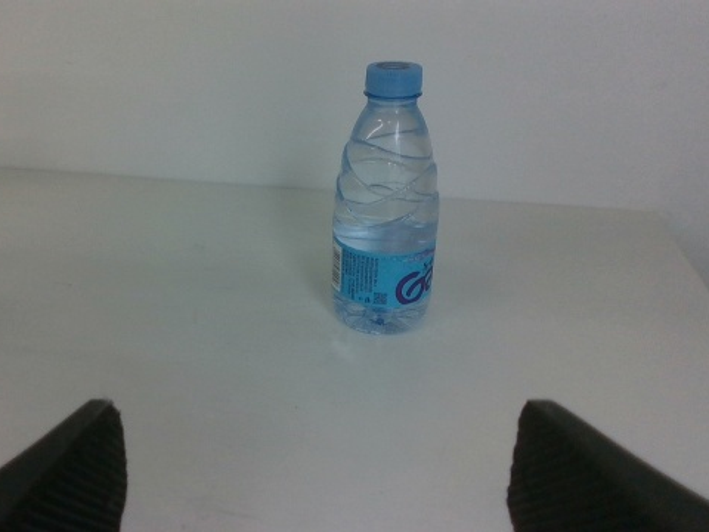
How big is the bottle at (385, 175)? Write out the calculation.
True size ≈ 16.5 cm
Edges: (385, 62), (385, 333)
Size in the image = 333 − 62 = 271 px
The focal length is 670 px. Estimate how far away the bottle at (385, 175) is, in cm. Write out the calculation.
Depth = focal length × true size ÷ size in the image = 670 × 16.5 ÷ 271 = 40.8 cm
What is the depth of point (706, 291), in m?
0.481
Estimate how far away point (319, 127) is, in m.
0.619
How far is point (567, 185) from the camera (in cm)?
60.5
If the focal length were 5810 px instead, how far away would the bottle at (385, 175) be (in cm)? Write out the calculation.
Depth = focal length × true size ÷ size in the image = 5810 × 16.5 ÷ 271 = 353.7 cm
